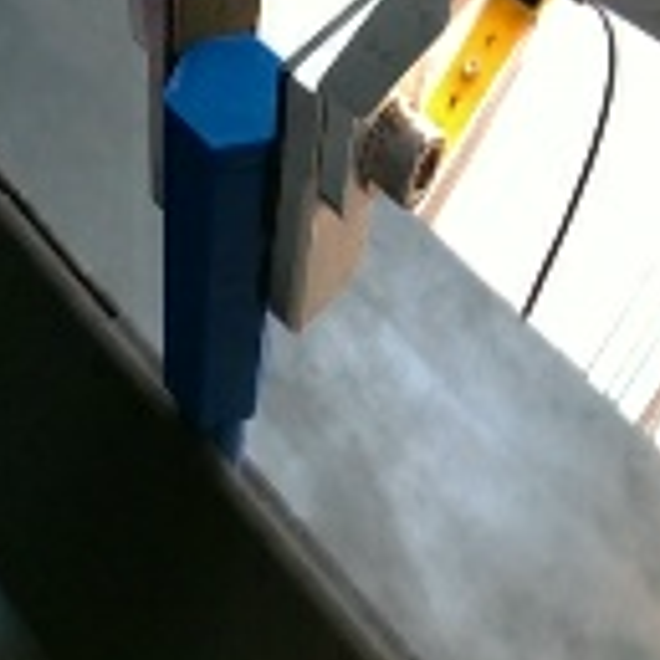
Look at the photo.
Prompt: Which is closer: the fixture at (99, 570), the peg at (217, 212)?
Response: peg

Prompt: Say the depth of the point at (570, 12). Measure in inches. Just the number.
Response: 23.5

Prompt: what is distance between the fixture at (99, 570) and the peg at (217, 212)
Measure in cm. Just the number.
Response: 6.8

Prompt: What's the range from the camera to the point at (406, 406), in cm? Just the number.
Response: 44.6

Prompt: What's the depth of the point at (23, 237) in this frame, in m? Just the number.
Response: 0.172

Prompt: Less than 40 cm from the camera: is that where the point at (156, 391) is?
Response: Yes.

